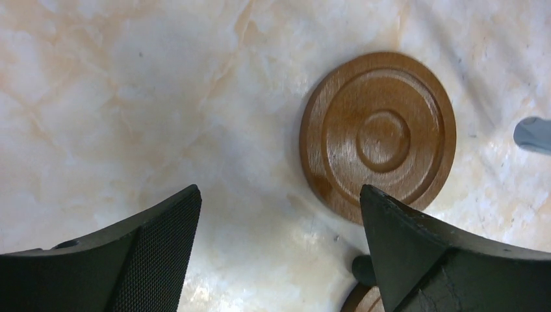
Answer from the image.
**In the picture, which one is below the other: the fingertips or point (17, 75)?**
the fingertips

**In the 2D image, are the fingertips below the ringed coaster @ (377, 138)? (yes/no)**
yes

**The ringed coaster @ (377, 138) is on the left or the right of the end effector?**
right

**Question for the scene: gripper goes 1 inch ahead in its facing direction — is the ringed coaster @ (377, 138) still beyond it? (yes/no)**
yes

